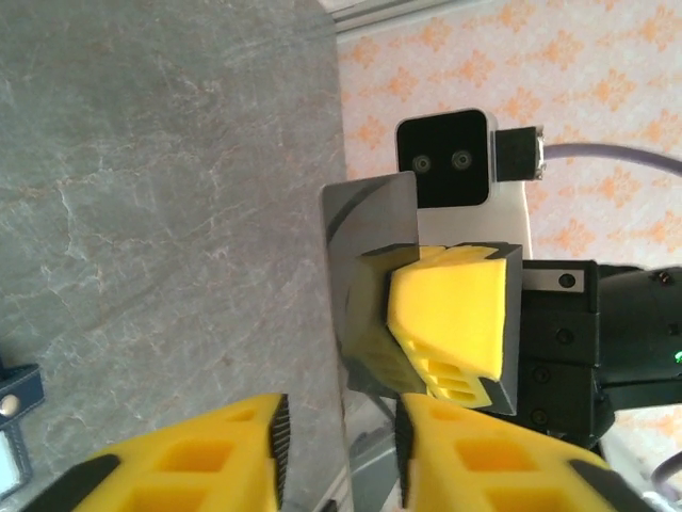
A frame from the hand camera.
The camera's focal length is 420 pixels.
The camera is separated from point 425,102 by 70.4 cm.
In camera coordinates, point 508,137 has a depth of 17.6 cm.
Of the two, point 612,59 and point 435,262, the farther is point 612,59.
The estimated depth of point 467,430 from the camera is 7.2 cm.
